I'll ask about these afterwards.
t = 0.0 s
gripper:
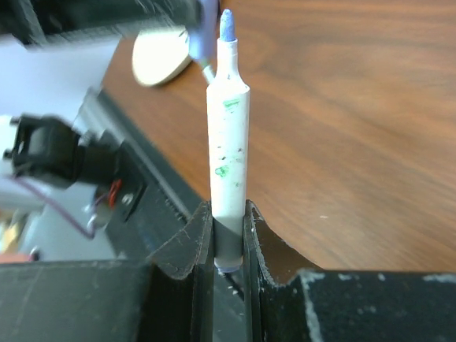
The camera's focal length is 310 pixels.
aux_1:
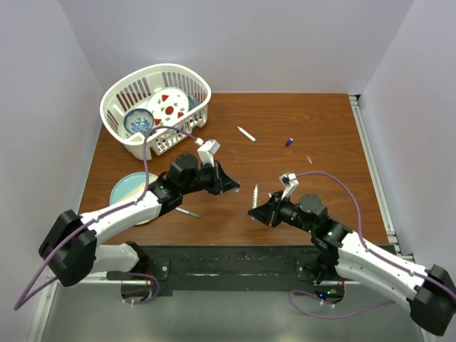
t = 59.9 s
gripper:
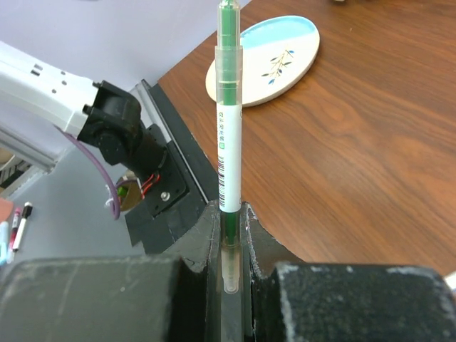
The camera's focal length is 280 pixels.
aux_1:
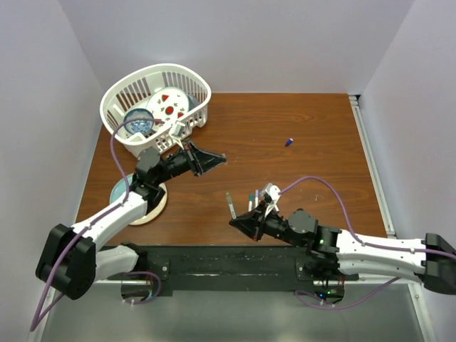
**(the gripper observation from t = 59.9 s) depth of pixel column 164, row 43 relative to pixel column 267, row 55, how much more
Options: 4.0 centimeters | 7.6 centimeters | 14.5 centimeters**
14.5 centimeters

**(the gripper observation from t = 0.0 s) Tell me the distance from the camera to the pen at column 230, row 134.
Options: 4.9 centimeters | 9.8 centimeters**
9.8 centimeters

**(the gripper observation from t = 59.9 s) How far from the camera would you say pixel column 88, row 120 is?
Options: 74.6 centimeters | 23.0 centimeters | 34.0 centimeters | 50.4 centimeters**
34.0 centimeters

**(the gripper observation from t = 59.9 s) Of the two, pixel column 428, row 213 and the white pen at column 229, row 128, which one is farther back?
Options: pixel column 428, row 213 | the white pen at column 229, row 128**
pixel column 428, row 213

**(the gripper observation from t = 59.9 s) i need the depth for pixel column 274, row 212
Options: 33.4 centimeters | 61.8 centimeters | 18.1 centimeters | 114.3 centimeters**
33.4 centimeters

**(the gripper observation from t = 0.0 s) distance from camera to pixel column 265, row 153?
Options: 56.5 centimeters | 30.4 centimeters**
30.4 centimeters

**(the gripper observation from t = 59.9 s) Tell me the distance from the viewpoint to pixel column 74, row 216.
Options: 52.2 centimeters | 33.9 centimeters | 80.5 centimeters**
52.2 centimeters

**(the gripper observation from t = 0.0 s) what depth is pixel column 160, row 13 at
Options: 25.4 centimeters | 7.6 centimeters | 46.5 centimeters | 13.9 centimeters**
13.9 centimeters

